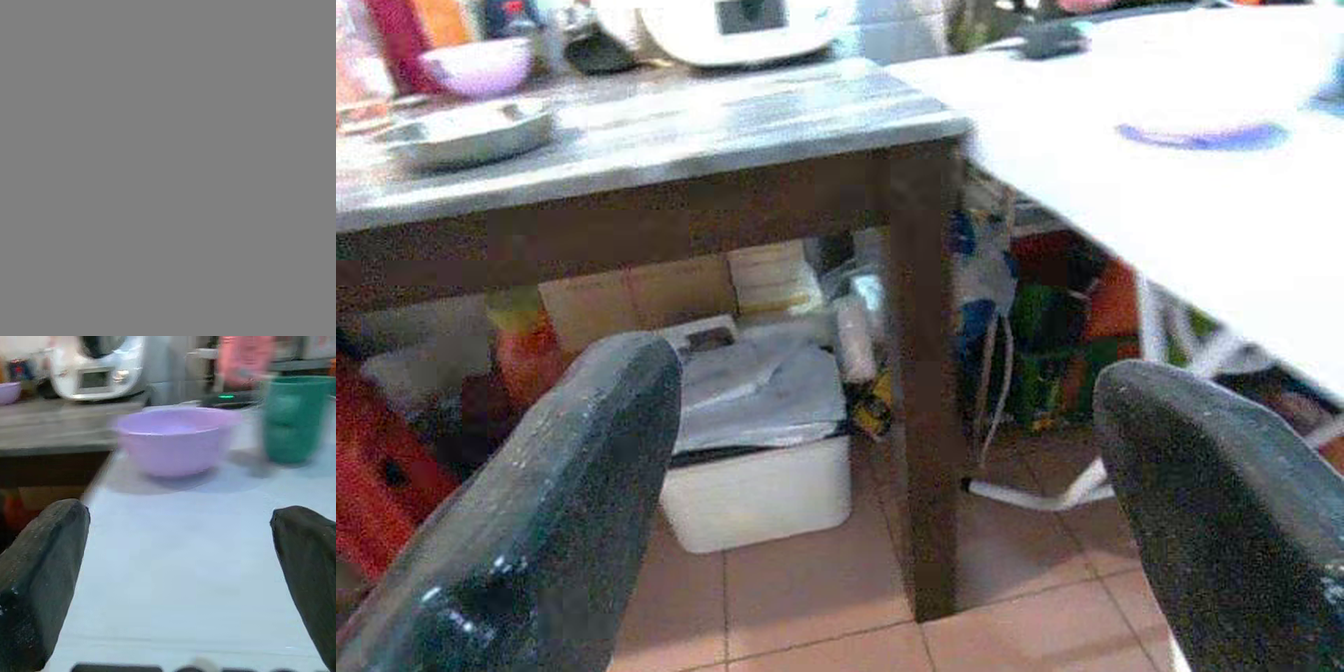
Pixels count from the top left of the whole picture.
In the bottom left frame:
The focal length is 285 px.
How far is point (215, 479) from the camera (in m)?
0.328
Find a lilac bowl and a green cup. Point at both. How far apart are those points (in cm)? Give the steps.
Lilac bowl: pixel (173, 441), depth ≈ 27.7 cm
Green cup: pixel (296, 416), depth ≈ 30.1 cm
Difference in the image plane ≈ 13.6 cm
Depth difference = 30.1 - 27.7 = 2.4 cm
Straight-line distance = sqrt(difference in the image plane^2 + depth difference^2) = sqrt(13.6^2 + 2.4^2) = 13.8 cm
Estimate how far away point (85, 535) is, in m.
0.100
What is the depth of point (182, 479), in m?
0.337
